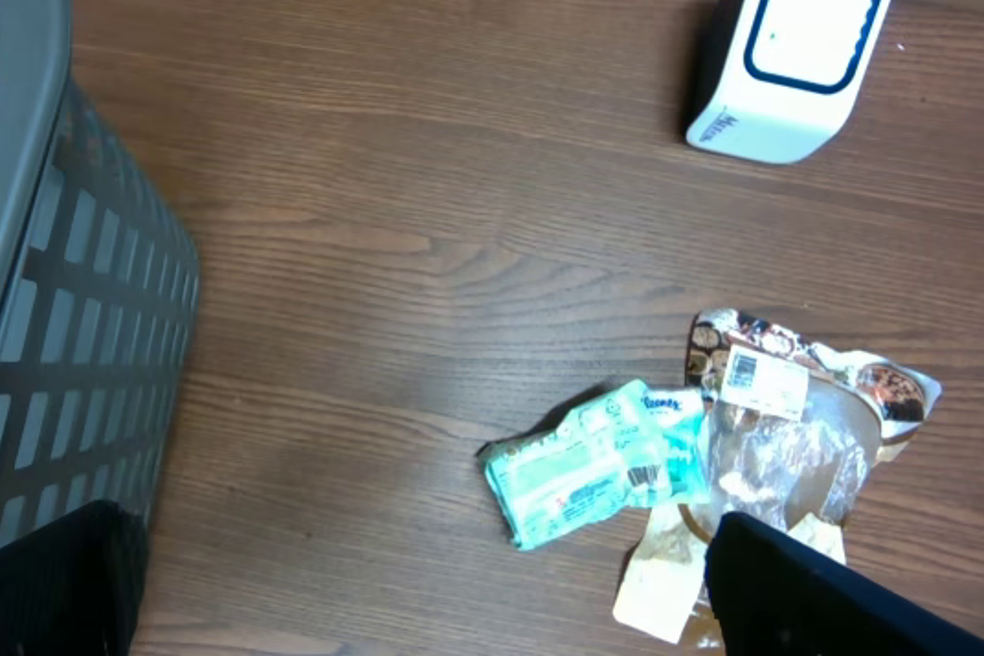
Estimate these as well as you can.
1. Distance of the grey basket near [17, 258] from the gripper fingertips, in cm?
13.3 cm
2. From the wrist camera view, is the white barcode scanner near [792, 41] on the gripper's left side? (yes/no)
No
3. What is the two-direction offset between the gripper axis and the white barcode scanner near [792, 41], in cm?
Right 23.5 cm and up 7.0 cm
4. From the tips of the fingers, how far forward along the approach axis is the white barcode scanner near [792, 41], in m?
0.346 m
